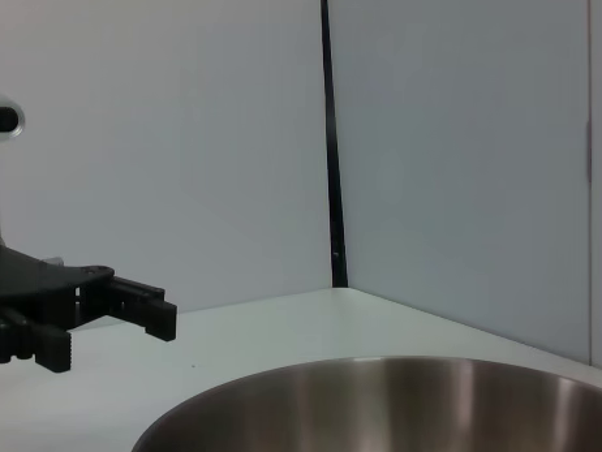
i need the depth for the bowl located at <464, 423>
Answer in centimetres. 40.0 centimetres
i need the depth for the spot at <448, 186>
Answer in centimetres. 81.2 centimetres
i need the depth for the spot at <308, 391>
Answer in centimetres. 40.9 centimetres
